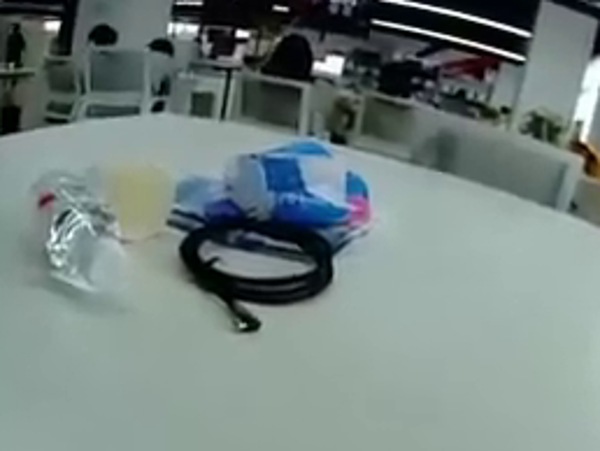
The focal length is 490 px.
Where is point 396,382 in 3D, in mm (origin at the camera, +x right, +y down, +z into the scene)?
(61, 97, 293)

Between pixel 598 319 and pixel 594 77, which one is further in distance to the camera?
pixel 594 77

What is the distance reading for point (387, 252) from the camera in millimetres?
525

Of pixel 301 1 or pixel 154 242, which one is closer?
pixel 154 242

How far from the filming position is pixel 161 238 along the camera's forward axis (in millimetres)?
454

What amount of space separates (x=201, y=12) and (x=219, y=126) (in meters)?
4.763

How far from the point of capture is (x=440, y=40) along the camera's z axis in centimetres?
529.9

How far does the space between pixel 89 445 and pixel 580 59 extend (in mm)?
5935

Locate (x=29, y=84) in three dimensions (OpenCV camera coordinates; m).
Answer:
(-2.413, -1.405, 3.896)

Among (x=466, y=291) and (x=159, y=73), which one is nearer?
(x=466, y=291)

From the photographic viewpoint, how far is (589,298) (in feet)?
1.764

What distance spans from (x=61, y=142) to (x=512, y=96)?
17.703 ft

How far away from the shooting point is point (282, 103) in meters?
2.999

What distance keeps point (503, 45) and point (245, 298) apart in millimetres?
5751

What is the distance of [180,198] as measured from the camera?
522 millimetres

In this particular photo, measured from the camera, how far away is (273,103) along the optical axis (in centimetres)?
302.0

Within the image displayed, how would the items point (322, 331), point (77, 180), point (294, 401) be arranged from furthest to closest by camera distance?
1. point (77, 180)
2. point (322, 331)
3. point (294, 401)

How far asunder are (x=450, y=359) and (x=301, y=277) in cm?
13.1

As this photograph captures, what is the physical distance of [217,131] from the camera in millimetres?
1171

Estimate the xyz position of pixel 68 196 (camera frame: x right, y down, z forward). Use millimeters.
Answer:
(-184, -30, 367)

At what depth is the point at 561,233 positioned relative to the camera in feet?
2.876

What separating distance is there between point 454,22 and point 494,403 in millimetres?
5752

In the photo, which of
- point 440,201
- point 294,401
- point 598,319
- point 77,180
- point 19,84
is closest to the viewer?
point 294,401
